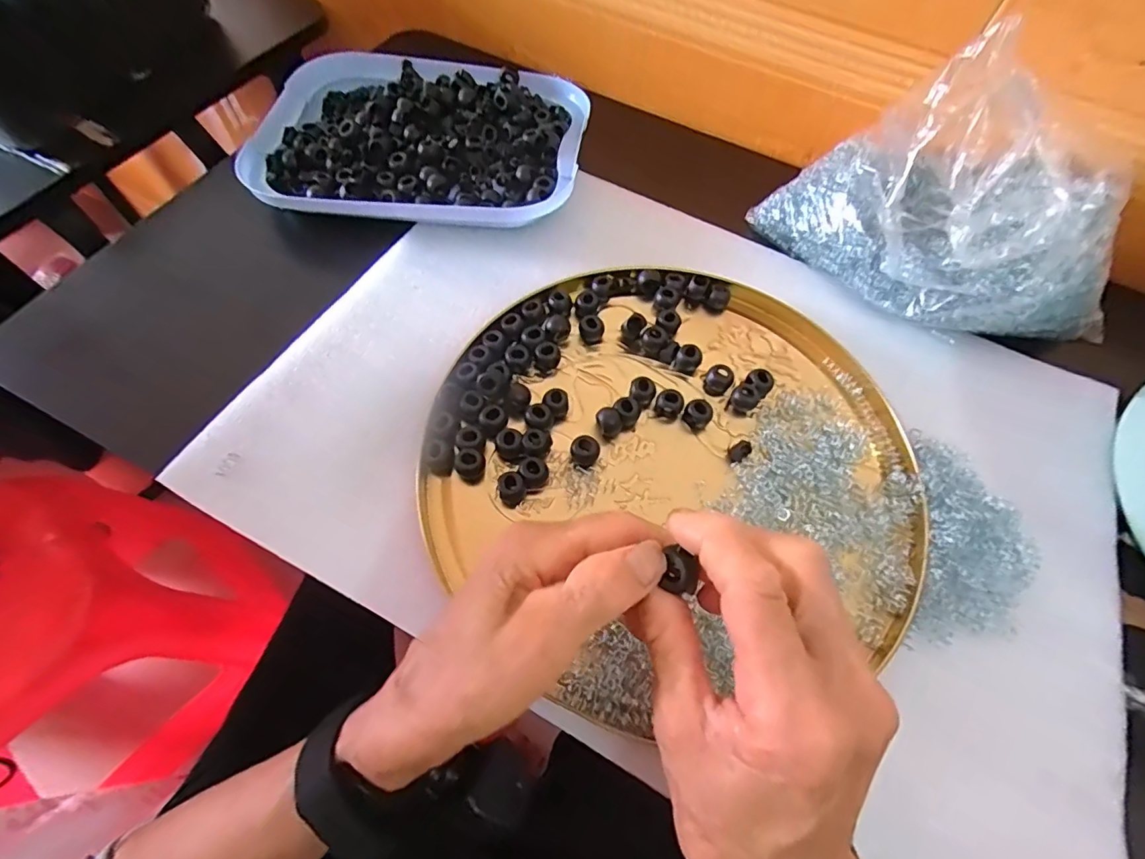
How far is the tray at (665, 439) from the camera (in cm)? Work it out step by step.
Edges: (418, 502), (926, 502)
Actual size ≈ 31.4 cm
Size in pixels = 926 - 418 = 508 px
Focal length ≈ 510 px
Depth = focal length * actual size / size in pixels = 510 * 31.4 / 508 = 31.5 cm
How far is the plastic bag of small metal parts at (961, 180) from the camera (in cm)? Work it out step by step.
Edges: (751, 227), (1020, 19)
Actual size ≈ 22.4 cm
Size in pixels = sqrt((1020 - 751)^2 + (227 - 19)^2) = 340 px
Depth = focal length * actual size / size in pixels = 510 * 22.4 / 340 = 33.6 cm
